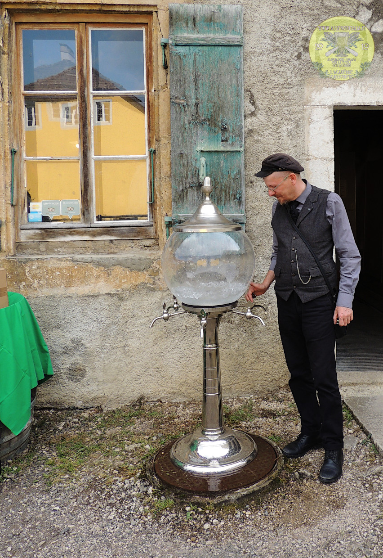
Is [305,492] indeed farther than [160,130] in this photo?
No

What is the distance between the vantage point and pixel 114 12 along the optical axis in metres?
3.49

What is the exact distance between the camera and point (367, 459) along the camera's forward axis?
2.78 meters

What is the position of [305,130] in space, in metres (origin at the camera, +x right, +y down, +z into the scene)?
(0.90, -1.18, 3.58)

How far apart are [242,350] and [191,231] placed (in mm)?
1545

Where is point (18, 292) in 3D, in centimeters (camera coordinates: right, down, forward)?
(-136, 10, 355)

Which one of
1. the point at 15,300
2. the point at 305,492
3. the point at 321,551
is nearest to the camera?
the point at 321,551

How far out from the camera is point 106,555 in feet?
6.91

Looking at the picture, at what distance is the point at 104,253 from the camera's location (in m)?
3.66

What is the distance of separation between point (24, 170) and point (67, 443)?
83.8 inches

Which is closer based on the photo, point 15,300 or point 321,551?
point 321,551

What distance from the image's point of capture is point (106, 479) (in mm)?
2701

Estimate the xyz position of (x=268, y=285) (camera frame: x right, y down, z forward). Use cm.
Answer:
(50, 4, 293)

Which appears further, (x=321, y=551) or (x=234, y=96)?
(x=234, y=96)

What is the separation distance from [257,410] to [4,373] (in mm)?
1874

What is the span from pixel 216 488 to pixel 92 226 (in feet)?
7.16

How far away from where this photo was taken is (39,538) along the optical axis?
2232 millimetres

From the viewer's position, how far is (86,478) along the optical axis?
2.72 meters

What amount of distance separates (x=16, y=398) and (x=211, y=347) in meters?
1.26

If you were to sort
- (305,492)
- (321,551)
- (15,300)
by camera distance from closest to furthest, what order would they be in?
1. (321,551)
2. (305,492)
3. (15,300)

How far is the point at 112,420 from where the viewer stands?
3.46 meters

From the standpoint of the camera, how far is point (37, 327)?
3285 millimetres

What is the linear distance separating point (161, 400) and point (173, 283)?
1.49m
